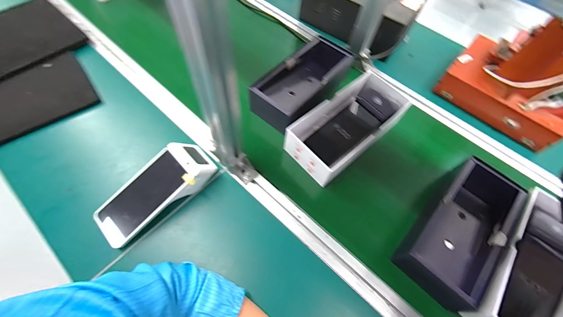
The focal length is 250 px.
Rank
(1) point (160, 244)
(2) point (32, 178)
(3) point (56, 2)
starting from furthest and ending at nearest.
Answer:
(3) point (56, 2)
(2) point (32, 178)
(1) point (160, 244)

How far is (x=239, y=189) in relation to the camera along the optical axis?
0.487 meters

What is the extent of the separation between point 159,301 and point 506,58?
829 mm

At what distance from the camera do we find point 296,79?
59.9 cm

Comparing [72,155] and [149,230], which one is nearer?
[149,230]

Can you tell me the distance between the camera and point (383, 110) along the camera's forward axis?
542 millimetres

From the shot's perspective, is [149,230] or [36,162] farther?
[36,162]

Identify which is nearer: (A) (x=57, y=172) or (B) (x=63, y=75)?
(A) (x=57, y=172)

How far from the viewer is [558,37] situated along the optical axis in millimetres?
468

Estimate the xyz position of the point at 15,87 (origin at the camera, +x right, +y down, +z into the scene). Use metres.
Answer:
(-0.577, -0.153, 0.542)

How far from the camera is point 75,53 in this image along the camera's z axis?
0.614m

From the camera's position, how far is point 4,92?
21.08 inches

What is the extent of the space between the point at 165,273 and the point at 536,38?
2.579 ft

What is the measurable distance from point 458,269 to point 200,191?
464mm

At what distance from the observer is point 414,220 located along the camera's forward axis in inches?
19.01

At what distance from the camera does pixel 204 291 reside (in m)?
0.333

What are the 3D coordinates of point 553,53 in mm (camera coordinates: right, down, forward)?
(516, -198, 474)

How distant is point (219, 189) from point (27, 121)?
432mm

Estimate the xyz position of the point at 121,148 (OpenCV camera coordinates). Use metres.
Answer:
(-0.323, -0.021, 0.507)

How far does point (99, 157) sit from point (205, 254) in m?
0.289

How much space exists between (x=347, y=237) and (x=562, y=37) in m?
0.542

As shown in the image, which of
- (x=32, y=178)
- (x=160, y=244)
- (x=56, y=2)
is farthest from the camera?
(x=56, y=2)

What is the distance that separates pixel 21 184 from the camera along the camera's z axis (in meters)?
0.464
